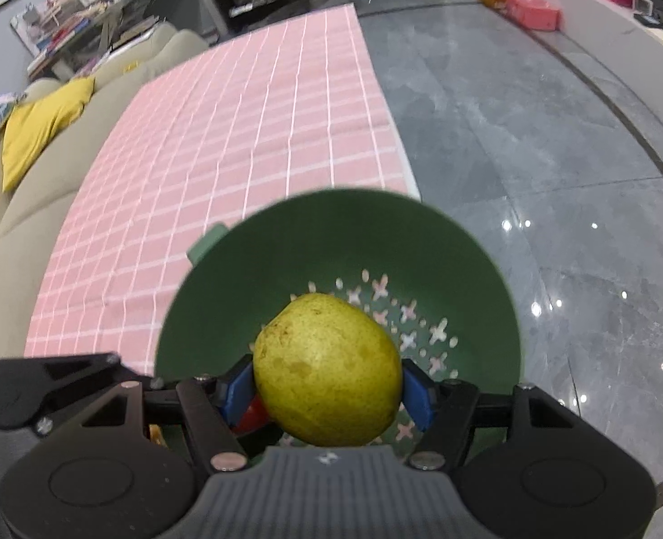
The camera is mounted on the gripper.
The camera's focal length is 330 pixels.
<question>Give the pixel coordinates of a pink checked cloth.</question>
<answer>x=225, y=137</answer>
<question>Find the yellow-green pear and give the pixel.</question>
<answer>x=328, y=370</answer>
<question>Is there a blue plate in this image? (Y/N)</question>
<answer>N.</answer>
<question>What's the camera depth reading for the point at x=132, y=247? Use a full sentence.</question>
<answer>The camera is separated from the point at x=132, y=247 by 368 mm.</answer>
